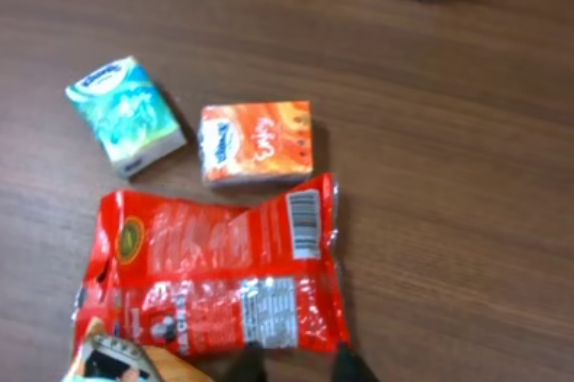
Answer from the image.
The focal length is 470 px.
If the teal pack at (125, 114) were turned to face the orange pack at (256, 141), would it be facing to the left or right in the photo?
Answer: right
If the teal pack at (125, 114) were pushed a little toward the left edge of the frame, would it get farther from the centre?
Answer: yes
